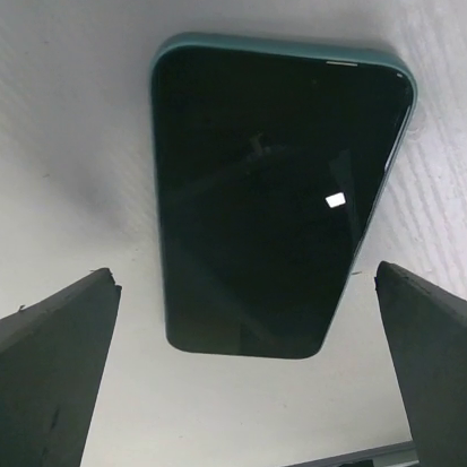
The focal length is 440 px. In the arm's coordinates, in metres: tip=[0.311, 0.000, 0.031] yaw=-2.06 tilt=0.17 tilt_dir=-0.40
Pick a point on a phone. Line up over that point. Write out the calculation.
Phone: at (277, 135)
Where the gripper would land: (246, 247)
Offset right in the image ≈ 0.009 m
Offset up in the image ≈ 0.047 m
Image right, in the arm's axes = (cos(yaw), sin(yaw)) = (cos(-2.06), sin(-2.06)) = (-0.470, -0.883)
Image up, in the arm's axes = (-sin(yaw), cos(yaw)) = (0.883, -0.470)
Move = offset right * image right + offset up * image up = 0.009 * (-0.470, -0.883) + 0.047 * (0.883, -0.470) = (0.037, -0.030) m
Goal = tip + move = (0.311, 0.000) + (0.037, -0.030) = (0.348, -0.030) m
Length of the move = sqrt(0.037^2 + (-0.030)^2) = 0.048 m
Lined up before the move (within 0.02 m)? 0.048 >= 0.02, so no
